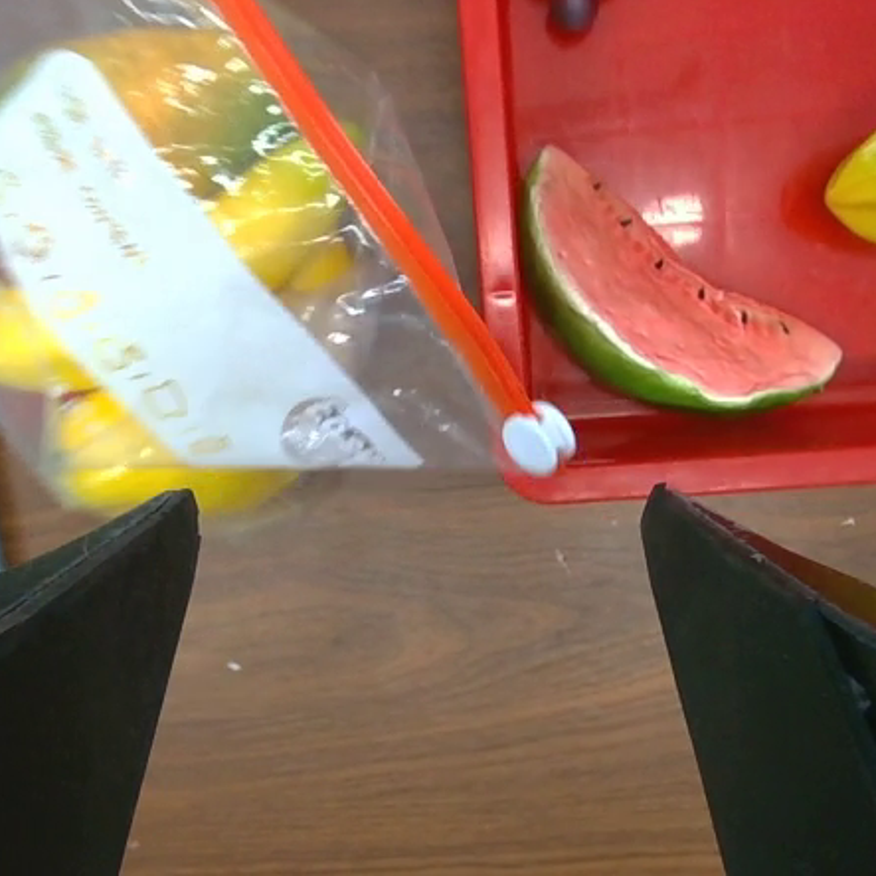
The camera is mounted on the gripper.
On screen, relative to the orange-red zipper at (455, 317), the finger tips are lower.
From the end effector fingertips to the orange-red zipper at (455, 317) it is 53 millimetres.
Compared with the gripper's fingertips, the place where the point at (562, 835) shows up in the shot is lower.
